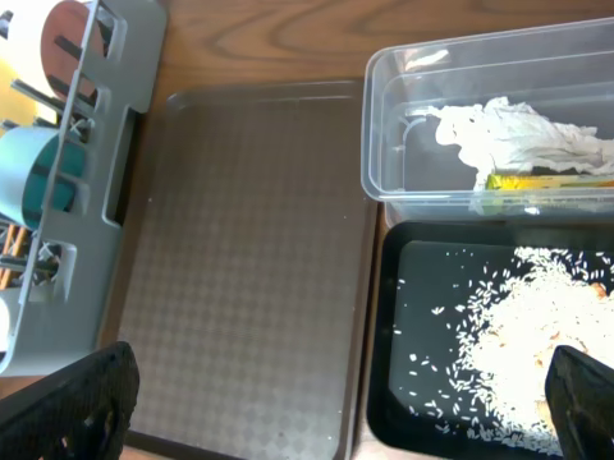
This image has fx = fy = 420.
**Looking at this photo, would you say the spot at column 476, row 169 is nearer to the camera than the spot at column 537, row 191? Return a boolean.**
False

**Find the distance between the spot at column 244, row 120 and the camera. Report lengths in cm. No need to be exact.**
49cm

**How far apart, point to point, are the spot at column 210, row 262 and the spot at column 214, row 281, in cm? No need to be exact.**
2cm

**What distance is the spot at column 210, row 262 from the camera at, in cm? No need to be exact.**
46cm

